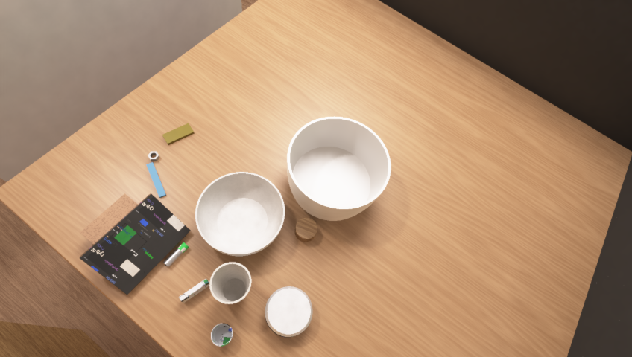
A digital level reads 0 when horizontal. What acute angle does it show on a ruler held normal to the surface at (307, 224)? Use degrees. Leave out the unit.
90
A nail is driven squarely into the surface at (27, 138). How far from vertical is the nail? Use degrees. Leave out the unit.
90
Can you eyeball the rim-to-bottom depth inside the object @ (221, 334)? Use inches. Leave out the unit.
0.9
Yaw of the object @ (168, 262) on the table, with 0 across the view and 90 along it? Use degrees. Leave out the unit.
53
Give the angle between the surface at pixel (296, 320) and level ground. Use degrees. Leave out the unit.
0
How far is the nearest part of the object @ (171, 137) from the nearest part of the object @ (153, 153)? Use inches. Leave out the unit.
1.1
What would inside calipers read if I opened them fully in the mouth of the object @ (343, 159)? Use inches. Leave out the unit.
7.8
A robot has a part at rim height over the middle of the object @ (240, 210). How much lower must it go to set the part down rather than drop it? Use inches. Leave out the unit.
2.2
